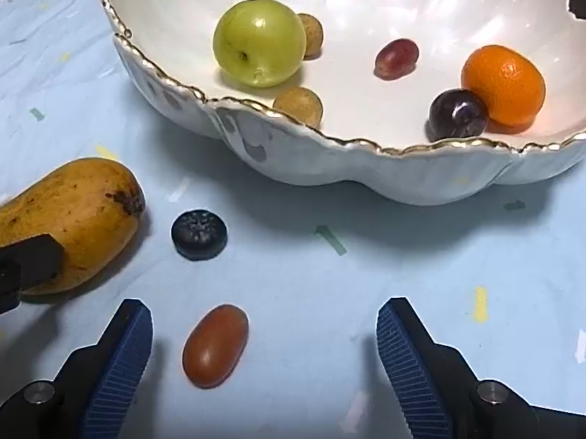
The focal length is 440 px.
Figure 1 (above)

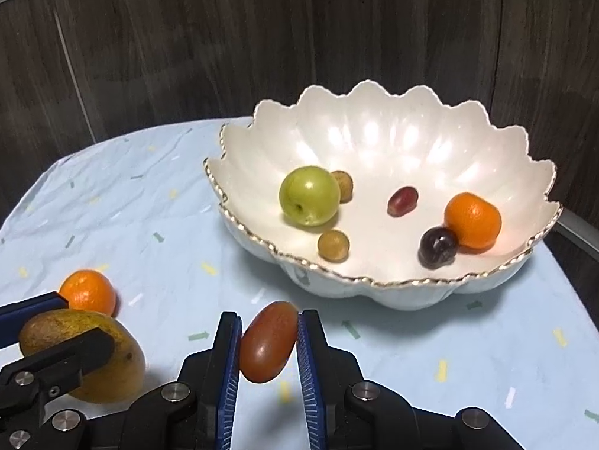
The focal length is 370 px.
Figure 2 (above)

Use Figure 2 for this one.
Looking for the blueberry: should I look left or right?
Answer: Right.
